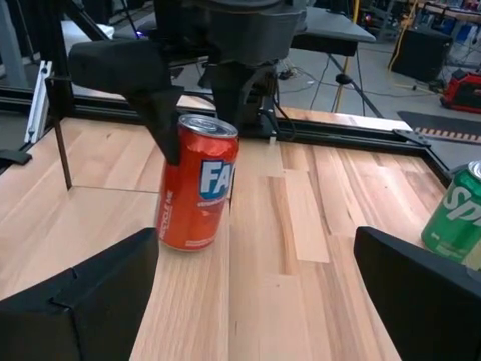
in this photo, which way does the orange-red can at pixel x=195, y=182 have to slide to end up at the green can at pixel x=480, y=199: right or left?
Right.
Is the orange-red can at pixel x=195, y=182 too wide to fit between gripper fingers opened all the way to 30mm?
Yes.
